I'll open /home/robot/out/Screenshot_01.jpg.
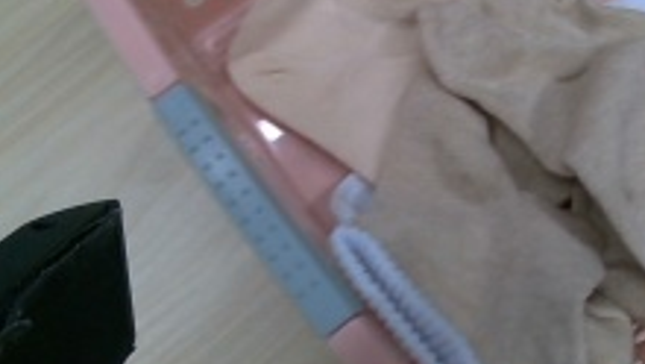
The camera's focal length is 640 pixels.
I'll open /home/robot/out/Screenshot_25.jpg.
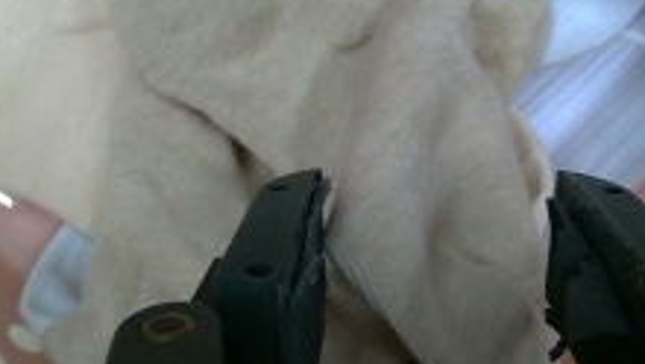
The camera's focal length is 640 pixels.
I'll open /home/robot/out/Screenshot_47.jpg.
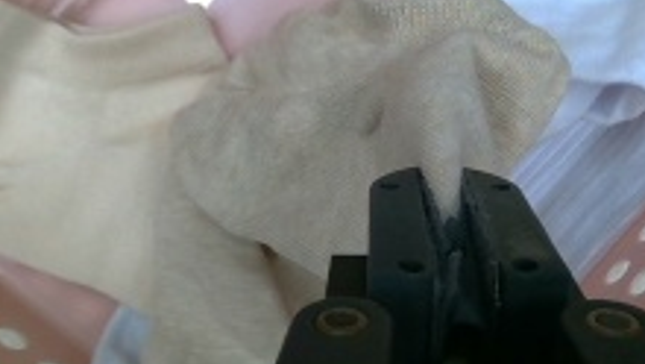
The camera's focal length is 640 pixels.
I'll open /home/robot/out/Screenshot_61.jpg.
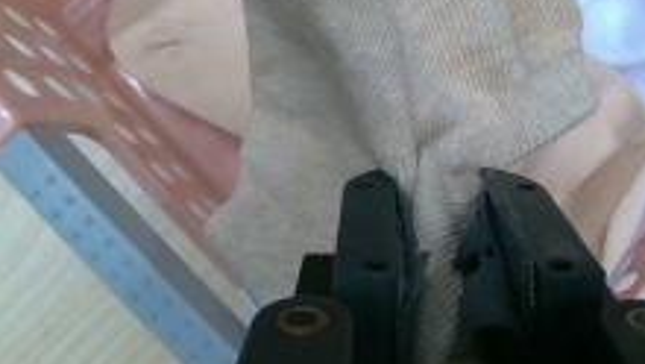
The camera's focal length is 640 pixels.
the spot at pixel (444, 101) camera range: 3.7 in
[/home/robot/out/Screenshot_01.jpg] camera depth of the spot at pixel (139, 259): 10.1 in
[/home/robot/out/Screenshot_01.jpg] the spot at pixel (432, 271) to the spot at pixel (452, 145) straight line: 1.8 in
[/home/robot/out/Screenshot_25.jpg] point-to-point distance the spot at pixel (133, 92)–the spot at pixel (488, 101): 3.2 in
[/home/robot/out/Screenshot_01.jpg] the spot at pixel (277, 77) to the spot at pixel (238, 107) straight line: 0.8 in
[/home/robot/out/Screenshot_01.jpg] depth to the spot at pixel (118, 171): 10.5 in
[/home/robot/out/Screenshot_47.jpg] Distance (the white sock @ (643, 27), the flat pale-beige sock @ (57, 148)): 6.7 in
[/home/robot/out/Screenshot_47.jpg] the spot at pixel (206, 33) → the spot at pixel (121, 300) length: 3.3 in
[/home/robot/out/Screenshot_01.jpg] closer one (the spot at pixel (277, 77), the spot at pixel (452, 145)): The spot at pixel (452, 145)
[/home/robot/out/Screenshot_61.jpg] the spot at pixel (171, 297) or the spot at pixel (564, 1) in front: The spot at pixel (564, 1)
